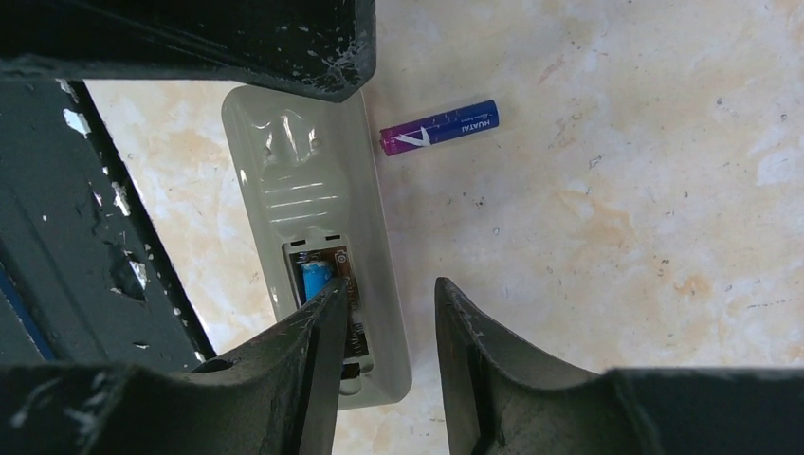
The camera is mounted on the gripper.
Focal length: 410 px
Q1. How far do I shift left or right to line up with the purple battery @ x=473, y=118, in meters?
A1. That's 0.029 meters right.

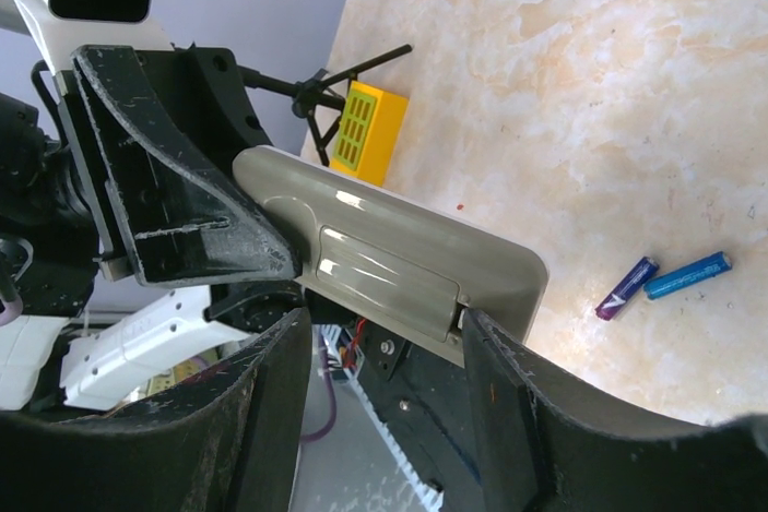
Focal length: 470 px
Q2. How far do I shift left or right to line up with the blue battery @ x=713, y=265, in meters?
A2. That's 0.158 meters right.

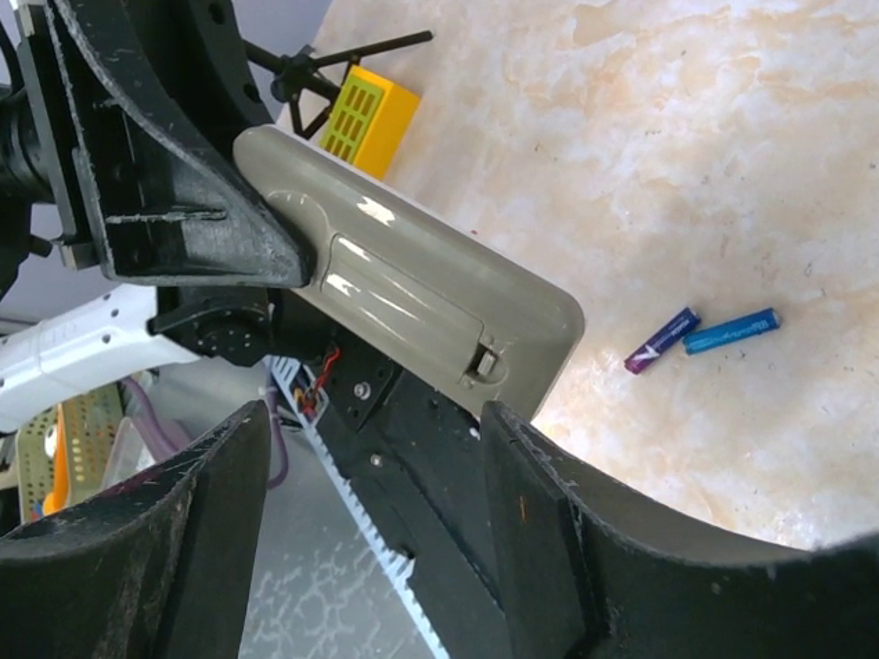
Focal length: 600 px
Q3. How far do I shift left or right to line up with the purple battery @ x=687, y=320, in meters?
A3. That's 0.152 meters right.

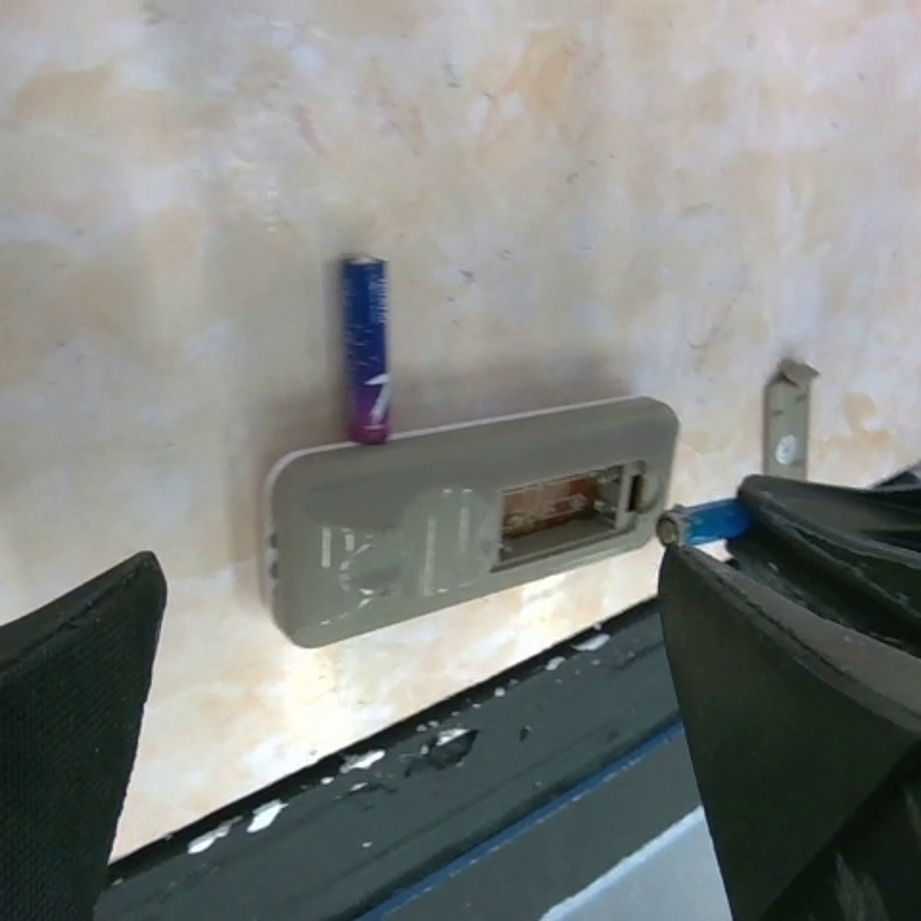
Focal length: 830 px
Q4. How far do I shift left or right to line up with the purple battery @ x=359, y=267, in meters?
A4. That's 0.013 meters left.

